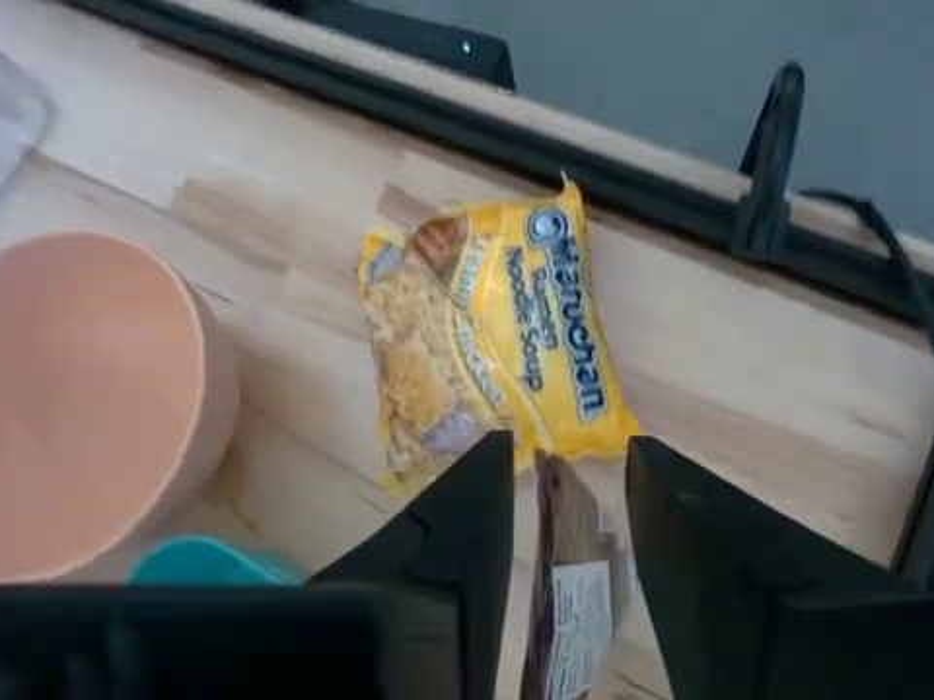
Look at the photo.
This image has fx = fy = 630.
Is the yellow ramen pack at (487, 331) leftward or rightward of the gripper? For the yellow ramen pack at (487, 331), it's left.
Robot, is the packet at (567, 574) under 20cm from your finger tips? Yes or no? Yes.
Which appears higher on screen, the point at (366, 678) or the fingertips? In the image, the fingertips appear higher than the point at (366, 678).
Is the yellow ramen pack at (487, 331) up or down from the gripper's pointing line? Shift down.
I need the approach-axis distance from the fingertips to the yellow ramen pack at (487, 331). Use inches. 6.6in along the approach axis.
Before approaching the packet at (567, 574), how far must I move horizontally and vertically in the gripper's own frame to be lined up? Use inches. Move the gripper 0.2in to the right and 3.1in down.
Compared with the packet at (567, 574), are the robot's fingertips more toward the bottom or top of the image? The robot's fingertips are nearer the top of the image than the packet at (567, 574).
